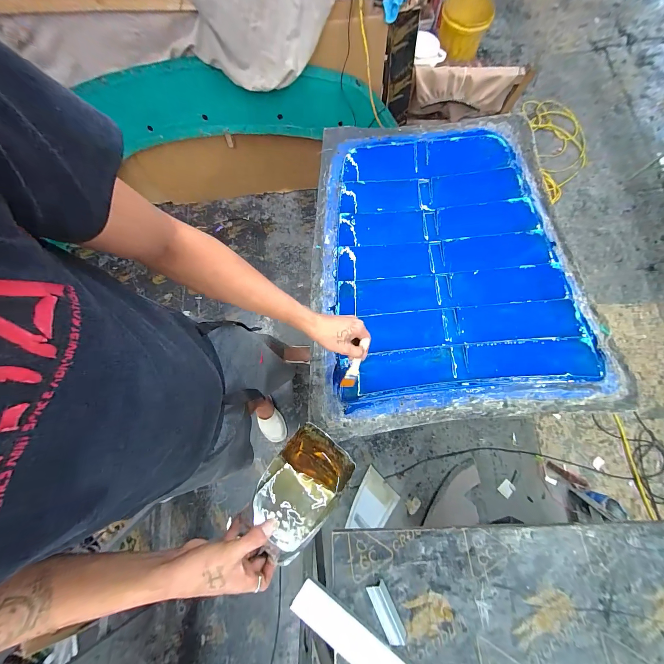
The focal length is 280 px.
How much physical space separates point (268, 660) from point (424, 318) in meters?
1.45

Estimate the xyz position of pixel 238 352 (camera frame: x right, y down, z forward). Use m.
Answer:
(-0.192, 0.041, 0.575)

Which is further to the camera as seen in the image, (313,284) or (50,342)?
(313,284)

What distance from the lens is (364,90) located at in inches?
43.23

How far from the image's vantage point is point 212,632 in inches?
44.72

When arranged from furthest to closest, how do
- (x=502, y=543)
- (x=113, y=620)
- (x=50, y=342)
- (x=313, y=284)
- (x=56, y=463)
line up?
(x=113, y=620)
(x=313, y=284)
(x=502, y=543)
(x=56, y=463)
(x=50, y=342)

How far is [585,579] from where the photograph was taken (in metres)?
0.48

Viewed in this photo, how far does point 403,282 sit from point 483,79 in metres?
1.11

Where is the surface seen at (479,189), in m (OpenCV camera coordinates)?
(0.383, -0.370, 0.729)

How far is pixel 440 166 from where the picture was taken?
75.1 centimetres

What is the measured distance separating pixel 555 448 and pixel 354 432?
4.317ft

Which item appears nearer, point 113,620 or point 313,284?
point 313,284

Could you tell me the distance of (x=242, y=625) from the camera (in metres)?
1.15

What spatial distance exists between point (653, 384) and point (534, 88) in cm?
184.6

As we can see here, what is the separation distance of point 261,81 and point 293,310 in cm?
106.4

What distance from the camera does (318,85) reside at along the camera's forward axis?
1.10m

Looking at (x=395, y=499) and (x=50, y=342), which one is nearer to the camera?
(x=50, y=342)

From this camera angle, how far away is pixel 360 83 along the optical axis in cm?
108.7

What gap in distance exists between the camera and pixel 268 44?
0.97 metres

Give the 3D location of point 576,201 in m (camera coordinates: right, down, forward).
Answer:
(1.398, -0.743, 1.603)

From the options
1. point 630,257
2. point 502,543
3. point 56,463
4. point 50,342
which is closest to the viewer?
point 50,342

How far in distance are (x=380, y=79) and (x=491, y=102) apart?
50.4 cm

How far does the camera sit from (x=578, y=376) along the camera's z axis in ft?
1.99
